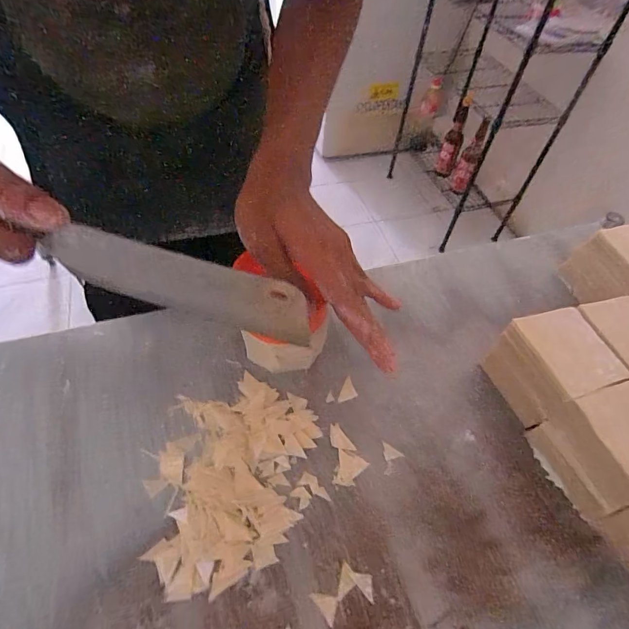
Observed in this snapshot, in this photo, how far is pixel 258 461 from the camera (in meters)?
0.33

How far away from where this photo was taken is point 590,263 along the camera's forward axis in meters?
0.43

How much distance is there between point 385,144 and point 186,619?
6.193ft

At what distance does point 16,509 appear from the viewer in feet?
1.00

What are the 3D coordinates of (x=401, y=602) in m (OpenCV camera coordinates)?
(0.063, 0.209, 0.270)

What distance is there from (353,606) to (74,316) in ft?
4.59

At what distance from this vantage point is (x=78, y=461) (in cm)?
32.6

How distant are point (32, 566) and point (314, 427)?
0.751 ft

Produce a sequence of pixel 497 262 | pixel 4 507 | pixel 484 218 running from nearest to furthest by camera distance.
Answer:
pixel 4 507 < pixel 497 262 < pixel 484 218

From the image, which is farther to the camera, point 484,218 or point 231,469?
point 484,218

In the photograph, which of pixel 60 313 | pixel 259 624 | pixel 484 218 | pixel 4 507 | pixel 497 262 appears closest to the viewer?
pixel 259 624

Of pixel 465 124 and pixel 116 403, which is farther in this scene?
pixel 465 124

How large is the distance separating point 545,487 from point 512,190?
1.34 meters

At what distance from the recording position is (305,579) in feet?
0.91

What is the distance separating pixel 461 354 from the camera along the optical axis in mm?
399

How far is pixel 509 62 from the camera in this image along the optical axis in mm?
1245

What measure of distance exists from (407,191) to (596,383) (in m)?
1.66

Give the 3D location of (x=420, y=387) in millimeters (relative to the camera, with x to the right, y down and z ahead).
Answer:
(104, 72, 370)

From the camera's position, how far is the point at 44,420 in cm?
34.3

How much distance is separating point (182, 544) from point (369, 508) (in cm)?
14.5

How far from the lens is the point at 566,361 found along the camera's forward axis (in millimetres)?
316

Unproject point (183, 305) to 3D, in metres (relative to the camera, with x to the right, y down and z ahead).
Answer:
(-0.131, -0.008, 0.394)

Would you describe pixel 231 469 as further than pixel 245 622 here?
Yes
